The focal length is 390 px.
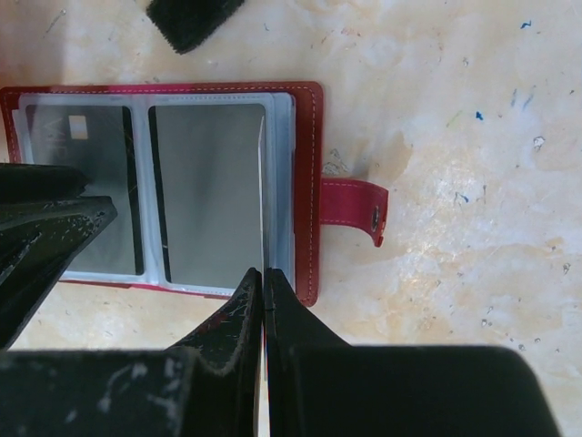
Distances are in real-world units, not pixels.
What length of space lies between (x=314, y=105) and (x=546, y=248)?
117 mm

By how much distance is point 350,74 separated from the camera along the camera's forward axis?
0.165 metres

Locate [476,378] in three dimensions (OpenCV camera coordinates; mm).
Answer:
(15, 13, 33)

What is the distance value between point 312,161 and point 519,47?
0.297 ft

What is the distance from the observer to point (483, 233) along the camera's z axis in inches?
6.87

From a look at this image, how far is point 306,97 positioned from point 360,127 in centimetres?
2.6

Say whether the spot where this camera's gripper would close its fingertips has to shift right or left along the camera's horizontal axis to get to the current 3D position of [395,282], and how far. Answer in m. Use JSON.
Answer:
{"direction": "right", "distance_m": 0.058}

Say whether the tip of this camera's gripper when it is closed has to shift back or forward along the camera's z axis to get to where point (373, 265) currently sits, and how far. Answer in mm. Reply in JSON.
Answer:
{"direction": "forward", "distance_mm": 38}

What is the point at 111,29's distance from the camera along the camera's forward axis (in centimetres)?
17.6

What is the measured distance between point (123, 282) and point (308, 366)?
0.651ft

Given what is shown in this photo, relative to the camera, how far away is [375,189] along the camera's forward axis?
175mm

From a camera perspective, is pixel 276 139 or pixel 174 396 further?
pixel 276 139

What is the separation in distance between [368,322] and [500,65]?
0.126m

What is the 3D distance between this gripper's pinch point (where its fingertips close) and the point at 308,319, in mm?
56

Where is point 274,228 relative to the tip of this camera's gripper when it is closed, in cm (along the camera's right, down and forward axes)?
(0.1, -1.7, 2.9)

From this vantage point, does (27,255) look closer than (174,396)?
No

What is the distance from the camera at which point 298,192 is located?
17.7 centimetres

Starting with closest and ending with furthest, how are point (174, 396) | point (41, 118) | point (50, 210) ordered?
point (174, 396)
point (50, 210)
point (41, 118)

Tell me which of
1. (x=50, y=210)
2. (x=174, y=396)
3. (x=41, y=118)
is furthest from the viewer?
(x=41, y=118)

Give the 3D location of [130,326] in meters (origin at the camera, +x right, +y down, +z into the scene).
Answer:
(-0.092, 0.061, 0.220)

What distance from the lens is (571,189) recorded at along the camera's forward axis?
0.164 m

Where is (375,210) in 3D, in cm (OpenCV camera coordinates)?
(3.7, -0.3, 17.5)

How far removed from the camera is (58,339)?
23.2 cm

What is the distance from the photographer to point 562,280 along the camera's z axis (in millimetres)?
175

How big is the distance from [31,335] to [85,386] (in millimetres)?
256

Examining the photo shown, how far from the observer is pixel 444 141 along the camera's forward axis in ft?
0.547
